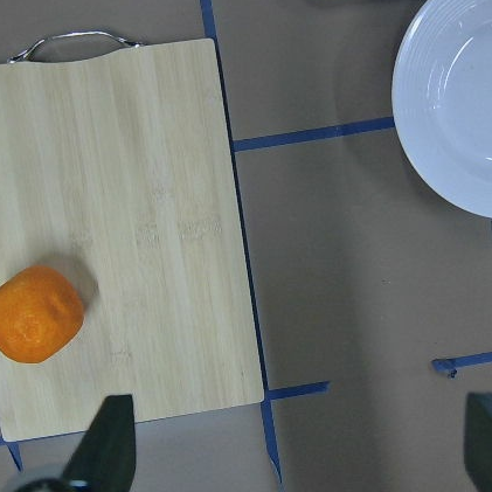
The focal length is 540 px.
The gap between the jaw tips and the orange is about 31.5 centimetres.
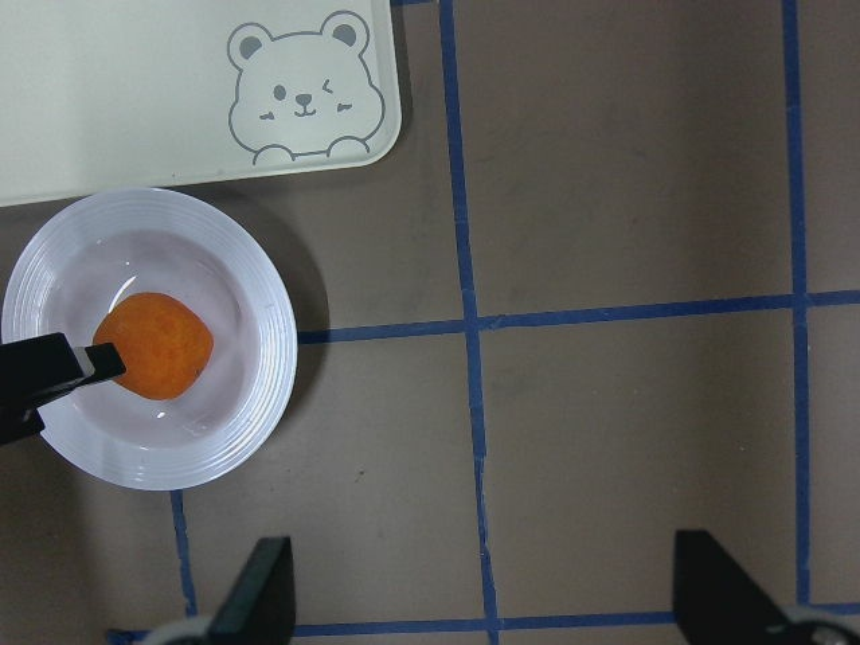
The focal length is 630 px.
The gap between the jaw tips and the plate located at [117, 245] is about 40.1 centimetres.
